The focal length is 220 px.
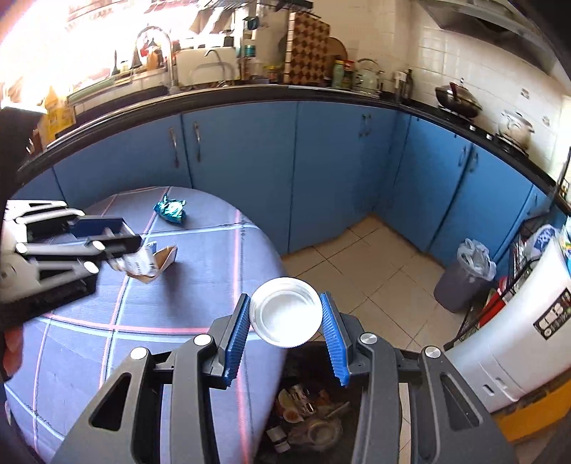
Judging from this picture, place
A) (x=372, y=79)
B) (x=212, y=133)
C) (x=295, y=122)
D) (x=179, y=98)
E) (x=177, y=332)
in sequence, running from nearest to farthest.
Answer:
(x=177, y=332) < (x=179, y=98) < (x=212, y=133) < (x=295, y=122) < (x=372, y=79)

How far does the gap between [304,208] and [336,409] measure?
2.580 feet

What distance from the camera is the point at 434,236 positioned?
1.06 meters

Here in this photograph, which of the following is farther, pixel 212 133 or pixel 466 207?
pixel 466 207

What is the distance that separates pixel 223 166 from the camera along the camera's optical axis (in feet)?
2.00

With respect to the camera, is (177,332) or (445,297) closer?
(177,332)

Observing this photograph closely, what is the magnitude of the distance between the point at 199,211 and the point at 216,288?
166 mm

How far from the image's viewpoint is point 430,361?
56 mm

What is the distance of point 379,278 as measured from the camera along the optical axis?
1041 millimetres

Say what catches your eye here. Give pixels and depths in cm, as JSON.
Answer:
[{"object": "white round lid", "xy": [284, 316], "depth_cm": 11.9}, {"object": "black trash can", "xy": [314, 410], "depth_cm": 34.0}]

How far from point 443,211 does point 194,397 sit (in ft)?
4.18

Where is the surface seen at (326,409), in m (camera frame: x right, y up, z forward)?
(0.082, -0.336, 0.341)

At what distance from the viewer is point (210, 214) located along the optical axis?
0.35m

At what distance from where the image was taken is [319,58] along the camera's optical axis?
0.89 m

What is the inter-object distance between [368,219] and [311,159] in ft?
2.54

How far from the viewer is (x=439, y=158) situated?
858mm

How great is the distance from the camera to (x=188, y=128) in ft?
1.56

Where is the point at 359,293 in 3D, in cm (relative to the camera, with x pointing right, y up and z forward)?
(34.9, -24.0, 96.9)
